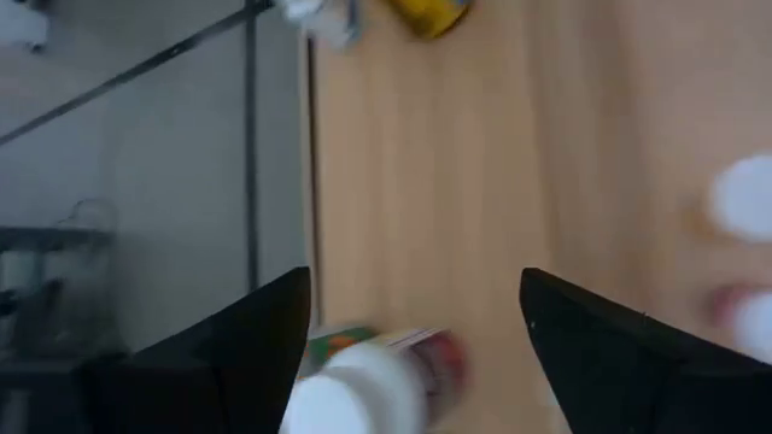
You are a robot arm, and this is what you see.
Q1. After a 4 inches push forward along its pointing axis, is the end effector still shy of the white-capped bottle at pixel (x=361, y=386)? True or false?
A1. false

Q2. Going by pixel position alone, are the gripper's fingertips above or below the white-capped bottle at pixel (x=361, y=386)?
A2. In the picture, the gripper's fingertips are above the white-capped bottle at pixel (x=361, y=386).

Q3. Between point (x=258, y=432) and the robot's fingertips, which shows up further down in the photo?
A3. Point (x=258, y=432) is further down in the photo.

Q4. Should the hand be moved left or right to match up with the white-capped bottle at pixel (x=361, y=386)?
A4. Should be left.

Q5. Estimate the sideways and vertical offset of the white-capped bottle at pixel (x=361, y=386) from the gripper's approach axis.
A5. Go 0.9 inches left and 3.2 inches down.

